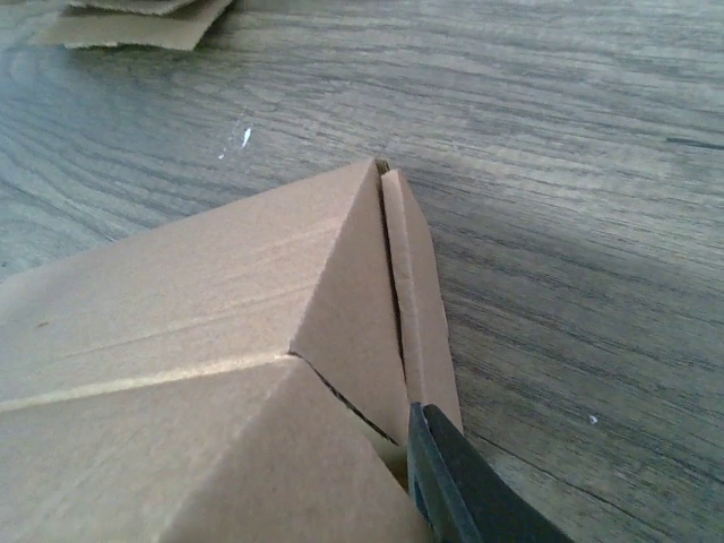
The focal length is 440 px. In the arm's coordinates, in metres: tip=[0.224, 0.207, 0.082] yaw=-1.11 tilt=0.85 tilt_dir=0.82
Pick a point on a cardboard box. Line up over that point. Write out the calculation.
Cardboard box: at (201, 367)
Going straight down, the gripper lands at: (367, 430)
Error right in the picture ≈ -0.012 m
Error up in the picture ≈ 0.009 m
Picture right, in the arm's axes = (cos(yaw), sin(yaw)) = (cos(-1.11), sin(-1.11)) = (0.445, -0.896)
Picture up, in the arm's axes = (-sin(yaw), cos(yaw)) = (0.896, 0.445)
Move = error right × picture right + error up × picture up = -0.012 × (0.445, -0.896) + 0.009 × (0.896, 0.445) = (0.003, 0.015) m
Target = tip + move = (0.224, 0.207) + (0.003, 0.015) = (0.227, 0.222) m
Length of the move = √(0.003² + 0.015²) = 0.015 m
Lined up before the move (within 0.02 m)? 0.015 < 0.02, so yes
